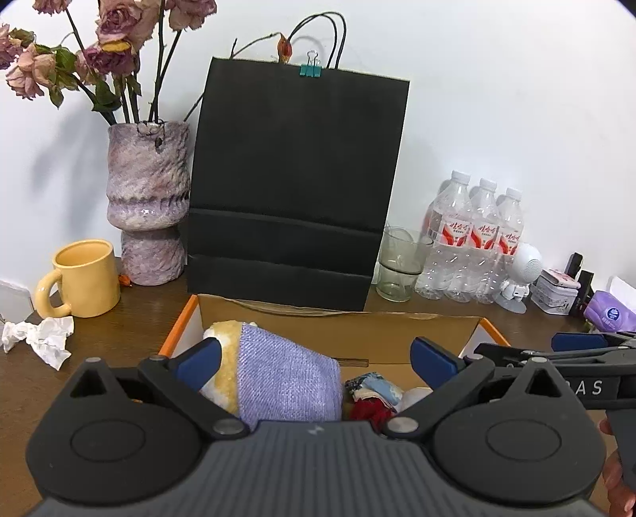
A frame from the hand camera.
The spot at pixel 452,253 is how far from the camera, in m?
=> 0.467m
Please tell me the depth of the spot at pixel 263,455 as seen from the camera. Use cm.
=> 4.9cm
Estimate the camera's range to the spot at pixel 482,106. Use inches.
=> 16.2in
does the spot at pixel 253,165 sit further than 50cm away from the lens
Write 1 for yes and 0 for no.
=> 0
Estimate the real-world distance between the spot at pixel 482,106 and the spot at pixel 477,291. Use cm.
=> 34.6cm
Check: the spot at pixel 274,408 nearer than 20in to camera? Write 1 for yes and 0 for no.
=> 1
